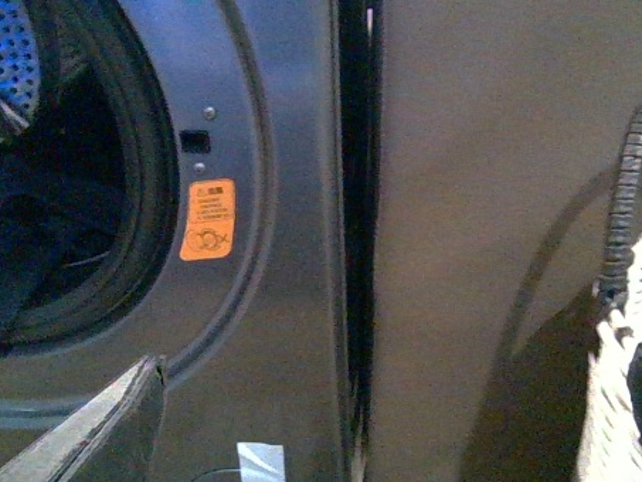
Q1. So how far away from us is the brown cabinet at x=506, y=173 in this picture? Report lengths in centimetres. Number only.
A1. 34.0

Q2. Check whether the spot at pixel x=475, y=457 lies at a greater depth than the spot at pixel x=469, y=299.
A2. yes

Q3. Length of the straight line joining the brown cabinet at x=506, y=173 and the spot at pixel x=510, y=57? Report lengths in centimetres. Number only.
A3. 6.9

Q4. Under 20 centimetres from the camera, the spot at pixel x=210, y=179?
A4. no

